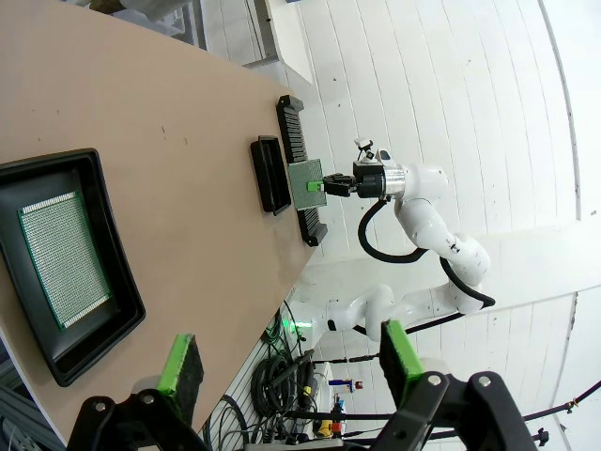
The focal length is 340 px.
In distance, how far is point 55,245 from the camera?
264 mm

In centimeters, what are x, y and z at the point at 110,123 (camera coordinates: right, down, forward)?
(-22.7, -12.8, 35.0)

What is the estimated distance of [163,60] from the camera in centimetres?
46.0

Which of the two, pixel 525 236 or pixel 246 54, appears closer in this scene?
pixel 525 236

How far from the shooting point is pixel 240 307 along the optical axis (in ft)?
2.02

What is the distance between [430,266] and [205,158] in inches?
74.51

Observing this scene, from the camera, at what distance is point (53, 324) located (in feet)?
0.80

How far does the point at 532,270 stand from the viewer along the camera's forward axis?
1919 millimetres

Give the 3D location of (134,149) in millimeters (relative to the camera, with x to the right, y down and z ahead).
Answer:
(-211, -103, 392)

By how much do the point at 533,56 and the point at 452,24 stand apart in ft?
1.98

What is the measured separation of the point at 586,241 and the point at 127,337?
2.62 m

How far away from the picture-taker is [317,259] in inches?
93.47

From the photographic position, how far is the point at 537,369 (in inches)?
83.48

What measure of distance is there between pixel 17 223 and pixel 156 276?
205 mm

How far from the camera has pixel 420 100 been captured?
1.95m

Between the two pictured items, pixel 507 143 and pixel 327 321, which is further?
pixel 507 143

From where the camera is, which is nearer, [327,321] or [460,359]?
[327,321]

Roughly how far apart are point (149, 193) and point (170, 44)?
0.883 ft

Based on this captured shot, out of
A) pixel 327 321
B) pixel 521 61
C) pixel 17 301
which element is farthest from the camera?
pixel 521 61

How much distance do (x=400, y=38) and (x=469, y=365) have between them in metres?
2.41

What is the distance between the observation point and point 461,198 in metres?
2.02

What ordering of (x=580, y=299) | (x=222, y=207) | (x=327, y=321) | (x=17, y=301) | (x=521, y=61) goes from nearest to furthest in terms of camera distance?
(x=17, y=301), (x=222, y=207), (x=327, y=321), (x=521, y=61), (x=580, y=299)

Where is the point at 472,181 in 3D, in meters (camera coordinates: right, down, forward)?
(1.118, -0.310, 1.979)
